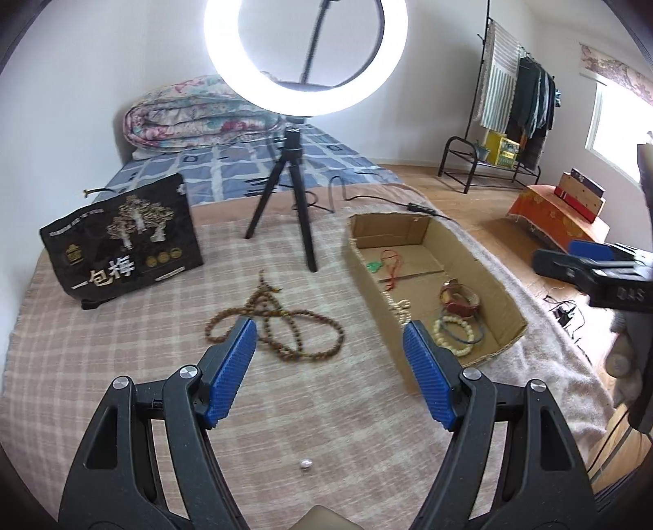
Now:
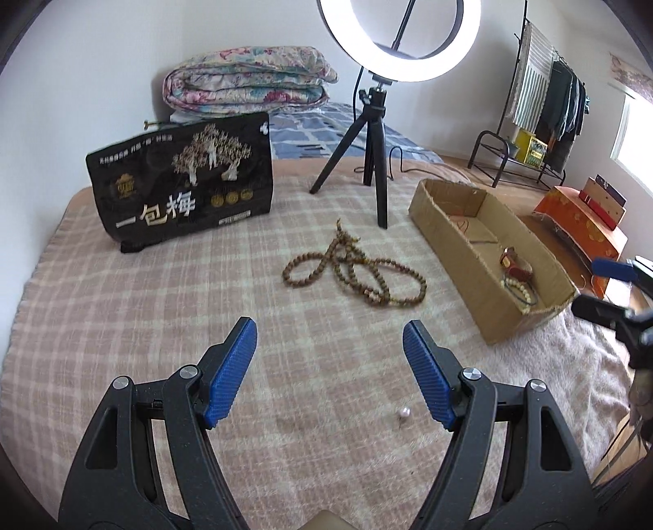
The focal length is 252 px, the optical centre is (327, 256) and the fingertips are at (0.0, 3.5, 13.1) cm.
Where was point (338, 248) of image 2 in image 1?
[258, 301]
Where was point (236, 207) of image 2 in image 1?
[168, 265]
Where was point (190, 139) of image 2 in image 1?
[117, 210]
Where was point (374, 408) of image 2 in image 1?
[278, 457]
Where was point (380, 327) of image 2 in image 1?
[290, 382]
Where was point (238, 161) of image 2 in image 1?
[163, 223]
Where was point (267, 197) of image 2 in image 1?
[195, 253]
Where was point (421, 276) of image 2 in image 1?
[340, 325]
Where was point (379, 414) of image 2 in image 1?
[282, 463]
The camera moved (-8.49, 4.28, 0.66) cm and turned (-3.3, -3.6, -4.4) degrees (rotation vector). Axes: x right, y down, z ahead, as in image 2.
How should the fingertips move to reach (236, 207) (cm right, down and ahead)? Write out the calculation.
Same point in image 1: (168, 265)
Lens distortion: too large to triangulate
Depth by eye ≈ 31.3 cm
Right of the camera ≈ -12.0 cm
Down from the camera ≈ -6.5 cm
Offset = (right, down, depth) - fingertips = (-12.0, -6.5, 31.3) - (0.0, 3.5, 13.1) = (-12.0, -10.0, 18.2) cm
If I closed now, would that point be between the fingertips? no
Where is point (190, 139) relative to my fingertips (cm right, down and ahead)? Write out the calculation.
Same point in image 1: (117, 210)
Lens distortion: too large to triangulate
Depth by eye ≈ 23.3 cm
Right of the camera ≈ -15.6 cm
Down from the camera ≈ -13.4 cm
Offset = (right, down, depth) - fingertips = (-15.6, -13.4, 23.3) - (0.0, 3.5, 13.1) = (-15.6, -16.9, 10.2) cm
If I closed now, would that point be between the fingertips? no
